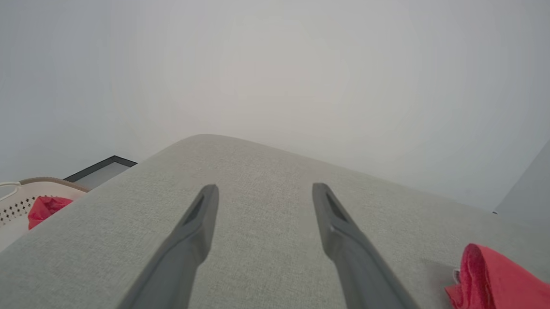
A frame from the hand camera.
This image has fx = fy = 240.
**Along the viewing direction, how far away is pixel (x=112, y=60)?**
Pixel (x=112, y=60) is at a depth of 71.8 centimeters.

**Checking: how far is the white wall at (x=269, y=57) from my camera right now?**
Seen from the camera, the white wall at (x=269, y=57) lies at a depth of 60.1 centimeters.

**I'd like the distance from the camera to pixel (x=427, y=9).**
Relative to the camera, pixel (x=427, y=9) sits at a depth of 48.4 centimeters.

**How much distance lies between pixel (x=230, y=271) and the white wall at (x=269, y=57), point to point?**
The distance from pixel (x=230, y=271) to the white wall at (x=269, y=57) is 51.4 centimeters.

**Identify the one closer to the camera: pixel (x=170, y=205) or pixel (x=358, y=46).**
Weighing pixel (x=170, y=205) against pixel (x=358, y=46) for camera distance, the nearer is pixel (x=170, y=205).

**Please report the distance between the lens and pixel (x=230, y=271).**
In this image, the depth of pixel (x=230, y=271) is roughly 24.0 centimeters.

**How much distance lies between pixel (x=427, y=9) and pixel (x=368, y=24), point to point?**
Going straight from pixel (x=427, y=9) to pixel (x=368, y=24) covers 11.7 centimeters.

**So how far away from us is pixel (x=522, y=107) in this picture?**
The camera sees pixel (x=522, y=107) at a depth of 51.9 centimeters.

